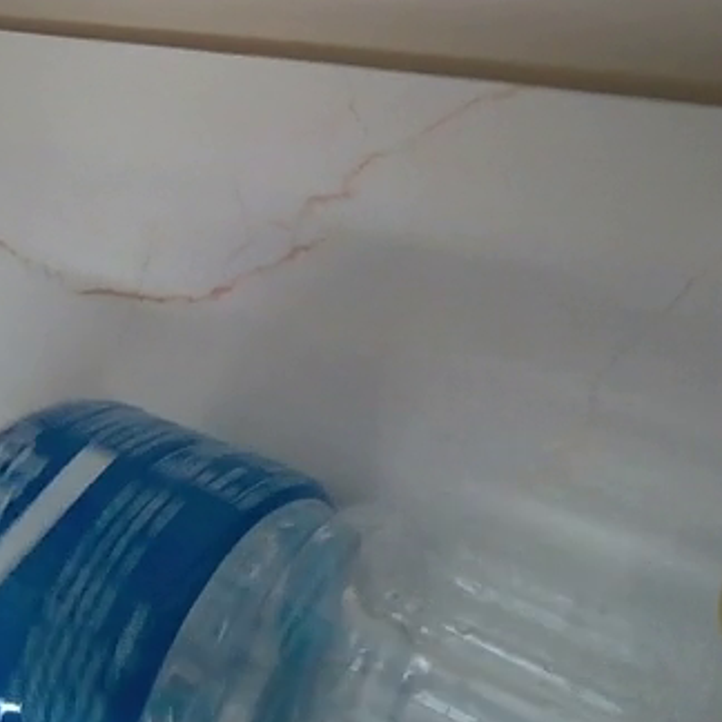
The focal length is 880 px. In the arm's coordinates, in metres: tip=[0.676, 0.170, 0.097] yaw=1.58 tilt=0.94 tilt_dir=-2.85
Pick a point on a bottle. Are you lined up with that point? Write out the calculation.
Bottle: pixel (130, 602)
Spot straight below the gripper: (436, 596)
Gap right in the image ~ -0.026 m
Gap up in the image ~ -0.004 m
Image right, in the arm's axes = (cos(yaw), sin(yaw)) = (cos(1.58), sin(1.58)) = (-0.009, 1.000)
Image up, in the arm's axes = (-sin(yaw), cos(yaw)) = (-1.000, -0.009)
Move = gap right * image right + gap up * image up = -0.026 * (-0.009, 1.000) + (-0.004) * (-1.000, -0.009) = (0.004, -0.026) m
Goal = tip + move = (0.676, 0.170) + (0.004, -0.026) = (0.680, 0.144) m
Distance to move = sqrt(0.004**2 + (-0.026)**2) = 0.026 m
Lined up (within 0.02 m)? 0.026 >= 0.02, so no
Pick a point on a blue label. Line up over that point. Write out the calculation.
Blue label: pixel (54, 569)
Spot straight below the gripper: (436, 596)
Gap right in the image ~ -0.038 m
Gap up in the image ~ 0.000 m
Image right, in the arm's axes = (cos(yaw), sin(yaw)) = (cos(1.58), sin(1.58)) = (-0.009, 1.000)
Image up, in the arm's axes = (-sin(yaw), cos(yaw)) = (-1.000, -0.009)
Move = gap right * image right + gap up * image up = -0.038 * (-0.009, 1.000) + 0.000 * (-1.000, -0.009) = (0.000, -0.038) m
Goal = tip + move = (0.676, 0.170) + (0.000, -0.038) = (0.676, 0.132) m
Distance to move = sqrt(0.000**2 + (-0.038)**2) = 0.038 m
Lined up to begin with (within 0.02 m)? 0.038 >= 0.02, so no
